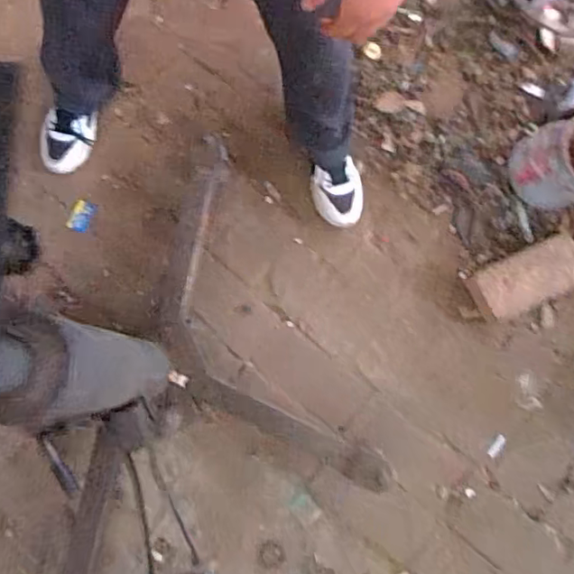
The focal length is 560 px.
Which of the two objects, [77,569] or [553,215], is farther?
[553,215]

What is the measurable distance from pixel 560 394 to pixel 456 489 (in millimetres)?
293

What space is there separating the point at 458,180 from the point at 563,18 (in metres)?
0.47

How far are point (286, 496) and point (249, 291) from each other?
0.41m

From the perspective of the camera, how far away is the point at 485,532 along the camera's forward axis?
112.8cm

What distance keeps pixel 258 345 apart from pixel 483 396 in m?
0.47

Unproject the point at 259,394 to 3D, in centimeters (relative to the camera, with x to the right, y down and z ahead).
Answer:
(-5.6, 21.5, 113.6)

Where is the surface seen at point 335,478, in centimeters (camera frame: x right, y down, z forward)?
(9.2, 36.8, 111.0)

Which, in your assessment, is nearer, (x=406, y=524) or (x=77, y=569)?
(x=77, y=569)

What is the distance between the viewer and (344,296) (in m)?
1.19

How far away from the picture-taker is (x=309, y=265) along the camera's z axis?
46.71 inches

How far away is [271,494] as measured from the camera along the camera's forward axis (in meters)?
1.10

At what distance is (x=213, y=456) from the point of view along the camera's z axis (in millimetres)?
1107

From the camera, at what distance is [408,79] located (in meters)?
1.23

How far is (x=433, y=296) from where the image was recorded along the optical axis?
119.1cm

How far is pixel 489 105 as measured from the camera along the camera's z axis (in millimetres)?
1239

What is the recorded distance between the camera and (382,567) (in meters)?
1.11

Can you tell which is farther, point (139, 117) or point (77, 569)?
point (139, 117)

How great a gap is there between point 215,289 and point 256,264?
4.01 inches

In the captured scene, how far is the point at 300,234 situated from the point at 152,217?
1.072 feet

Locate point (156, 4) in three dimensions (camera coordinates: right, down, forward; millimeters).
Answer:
(-295, -639, 1214)
